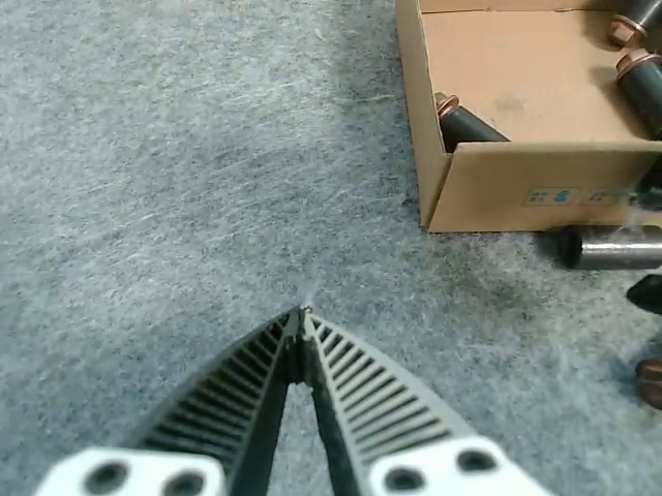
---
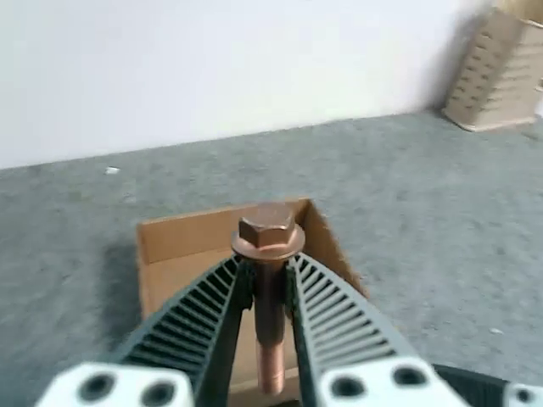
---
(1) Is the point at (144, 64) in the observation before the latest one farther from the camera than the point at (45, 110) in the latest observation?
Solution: No.
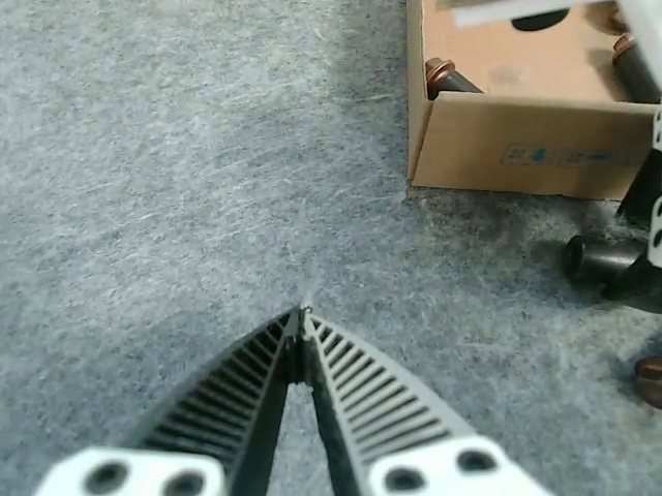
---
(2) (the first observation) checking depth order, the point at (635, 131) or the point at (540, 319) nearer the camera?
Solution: The point at (540, 319).
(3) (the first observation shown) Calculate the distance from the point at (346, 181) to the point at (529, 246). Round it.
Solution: 0.08 m.
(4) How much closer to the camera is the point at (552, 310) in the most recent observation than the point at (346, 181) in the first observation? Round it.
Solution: 0.03 m.
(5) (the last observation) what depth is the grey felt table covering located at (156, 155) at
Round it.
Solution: 0.23 m.
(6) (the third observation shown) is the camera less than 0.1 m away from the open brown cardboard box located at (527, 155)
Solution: No.
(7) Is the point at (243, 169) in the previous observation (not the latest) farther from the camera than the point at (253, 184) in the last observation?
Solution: Yes.
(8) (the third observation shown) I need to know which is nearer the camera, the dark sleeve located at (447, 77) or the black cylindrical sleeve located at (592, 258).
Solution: The black cylindrical sleeve.
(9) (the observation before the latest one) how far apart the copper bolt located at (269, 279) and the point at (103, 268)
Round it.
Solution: 0.27 m.
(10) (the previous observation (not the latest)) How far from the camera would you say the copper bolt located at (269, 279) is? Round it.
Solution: 0.12 m.
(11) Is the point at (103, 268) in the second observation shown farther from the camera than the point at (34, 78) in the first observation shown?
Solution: Yes.
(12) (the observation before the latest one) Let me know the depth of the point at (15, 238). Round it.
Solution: 0.36 m.
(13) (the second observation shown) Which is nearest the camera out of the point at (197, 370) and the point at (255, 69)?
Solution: The point at (197, 370).
